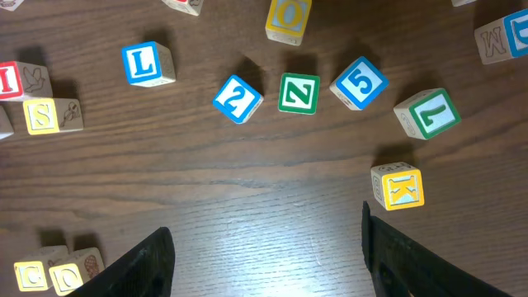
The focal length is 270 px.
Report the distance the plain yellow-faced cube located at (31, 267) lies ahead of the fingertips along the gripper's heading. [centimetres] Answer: Close to 11.0 centimetres.
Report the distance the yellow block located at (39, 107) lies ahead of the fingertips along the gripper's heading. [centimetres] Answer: Close to 15.1 centimetres.
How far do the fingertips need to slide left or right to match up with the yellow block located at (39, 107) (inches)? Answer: Should be 7.7 inches to the left.
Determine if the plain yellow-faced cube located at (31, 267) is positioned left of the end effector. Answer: Yep
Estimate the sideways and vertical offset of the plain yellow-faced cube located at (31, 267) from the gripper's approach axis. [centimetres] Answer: The gripper should go 22.0 centimetres to the left and 13.9 centimetres down.
